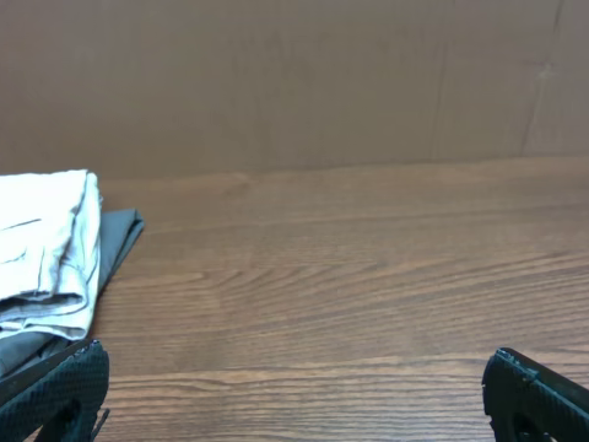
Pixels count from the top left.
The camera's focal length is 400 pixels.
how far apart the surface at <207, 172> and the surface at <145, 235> 17.8 centimeters or so.
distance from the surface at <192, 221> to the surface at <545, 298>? That's roughly 38.5 centimeters.
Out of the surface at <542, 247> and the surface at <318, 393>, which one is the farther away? The surface at <542, 247> is farther.
